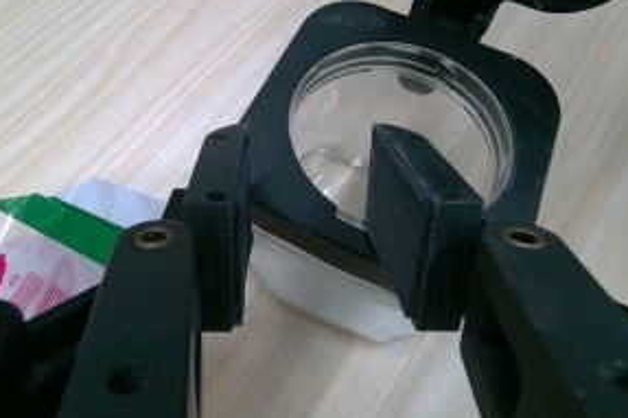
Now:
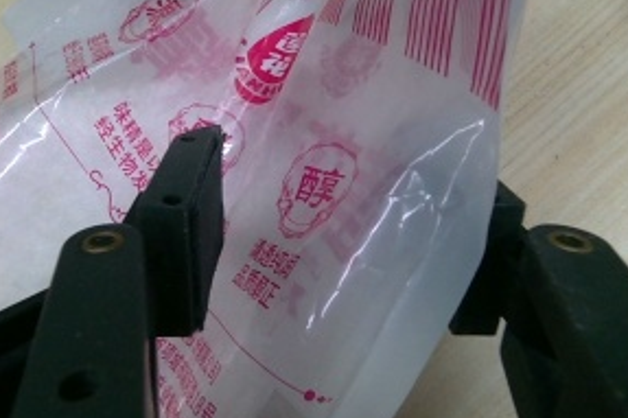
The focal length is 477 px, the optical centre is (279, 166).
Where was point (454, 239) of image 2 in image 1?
out of view
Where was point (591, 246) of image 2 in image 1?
on the gripper
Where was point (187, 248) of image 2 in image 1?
on the gripper
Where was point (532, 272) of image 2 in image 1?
on the gripper
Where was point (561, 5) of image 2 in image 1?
hidden
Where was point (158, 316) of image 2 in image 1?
on the gripper
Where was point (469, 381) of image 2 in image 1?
out of view
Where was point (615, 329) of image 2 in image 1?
on the gripper
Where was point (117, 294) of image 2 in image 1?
on the gripper
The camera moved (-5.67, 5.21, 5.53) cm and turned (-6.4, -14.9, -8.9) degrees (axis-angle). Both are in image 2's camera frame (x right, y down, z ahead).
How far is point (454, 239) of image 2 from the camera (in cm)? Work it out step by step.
In image 1: out of view, so can't triangulate
Depth by eye ≈ 6.8 cm
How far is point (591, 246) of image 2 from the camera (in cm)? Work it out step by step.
In image 1: it moves with the camera, so can't triangulate
Depth by eye ≈ 6.7 cm
